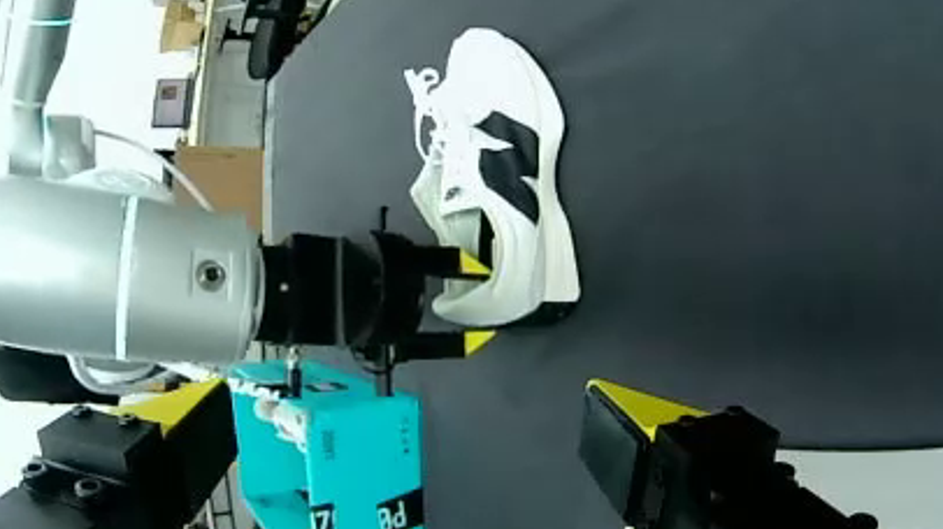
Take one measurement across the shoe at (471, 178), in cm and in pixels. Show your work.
Physical size ≈ 12.6 cm
Edges: (415, 184), (556, 170)
Size in the image = sqrt((556 - 415)^2 + (184 - 170)^2) = 142 px
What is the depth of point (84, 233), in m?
0.216
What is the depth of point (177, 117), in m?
2.987
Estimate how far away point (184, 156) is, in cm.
243.8
